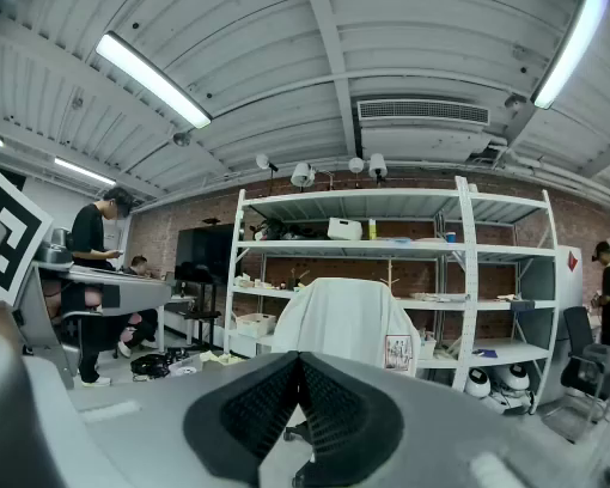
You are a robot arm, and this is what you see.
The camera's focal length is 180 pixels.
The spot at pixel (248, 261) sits 2.3 m from the camera.
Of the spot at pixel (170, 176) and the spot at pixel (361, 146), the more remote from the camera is the spot at pixel (170, 176).
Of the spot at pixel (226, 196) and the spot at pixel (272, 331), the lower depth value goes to the spot at pixel (272, 331).
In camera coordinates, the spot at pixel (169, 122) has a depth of 1.7 m.
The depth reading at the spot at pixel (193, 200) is 2.9 m.
